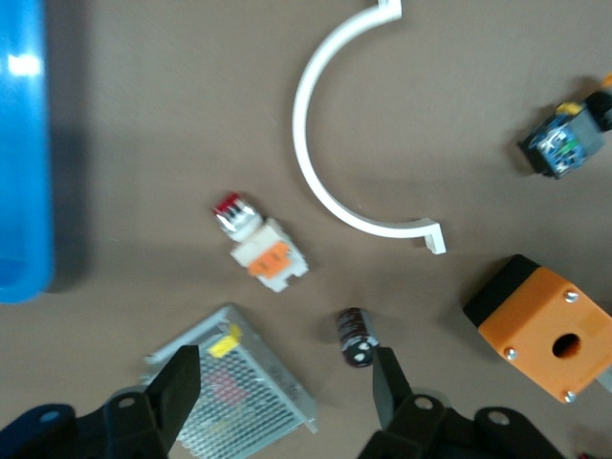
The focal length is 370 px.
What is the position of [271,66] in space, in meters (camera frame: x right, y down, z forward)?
(-0.027, -0.121, 0.266)

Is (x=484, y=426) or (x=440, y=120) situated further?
(x=440, y=120)

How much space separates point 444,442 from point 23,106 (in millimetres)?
332

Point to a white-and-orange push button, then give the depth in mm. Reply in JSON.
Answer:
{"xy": [258, 244], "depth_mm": 273}

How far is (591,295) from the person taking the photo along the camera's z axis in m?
0.327

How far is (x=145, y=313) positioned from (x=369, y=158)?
229 millimetres

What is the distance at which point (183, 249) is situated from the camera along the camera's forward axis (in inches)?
11.95

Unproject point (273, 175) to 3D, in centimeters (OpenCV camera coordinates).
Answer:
(-2.8, -4.5, 28.9)

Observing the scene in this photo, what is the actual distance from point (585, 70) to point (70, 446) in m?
0.368

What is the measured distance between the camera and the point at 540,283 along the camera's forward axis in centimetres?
27.7

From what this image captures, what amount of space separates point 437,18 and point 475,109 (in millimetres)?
71

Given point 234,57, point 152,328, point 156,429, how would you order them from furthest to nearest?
point 152,328 → point 234,57 → point 156,429

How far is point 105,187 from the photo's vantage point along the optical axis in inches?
11.29

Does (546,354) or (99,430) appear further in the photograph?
(546,354)

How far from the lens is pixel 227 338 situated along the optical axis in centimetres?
28.3

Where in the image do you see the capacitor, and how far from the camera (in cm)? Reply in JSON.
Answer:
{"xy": [356, 338], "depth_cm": 28.1}

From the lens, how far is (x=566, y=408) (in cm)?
36.2

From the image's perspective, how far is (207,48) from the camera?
26.2cm

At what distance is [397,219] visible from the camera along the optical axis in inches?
11.88
